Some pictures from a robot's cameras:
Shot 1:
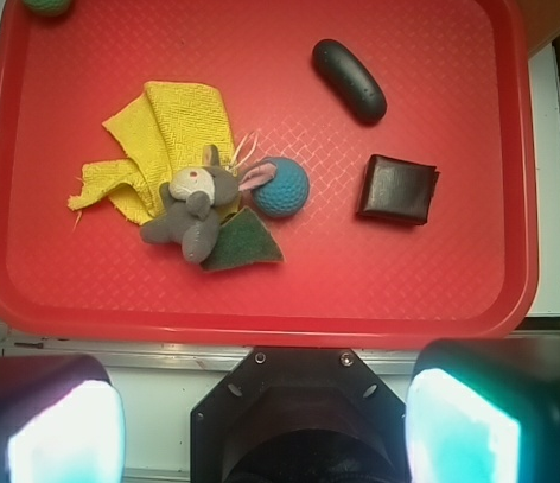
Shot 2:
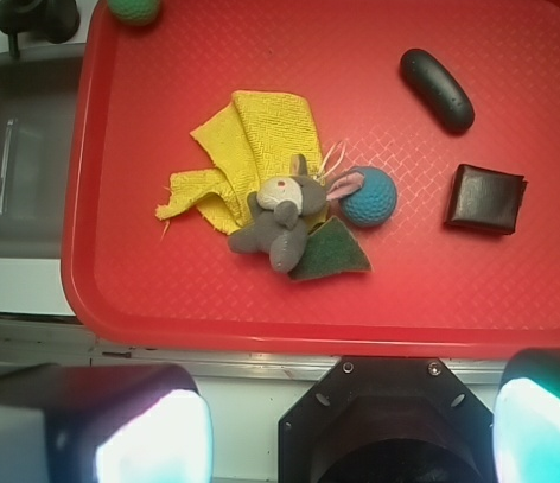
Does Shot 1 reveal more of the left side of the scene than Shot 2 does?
no
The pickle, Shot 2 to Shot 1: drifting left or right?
left
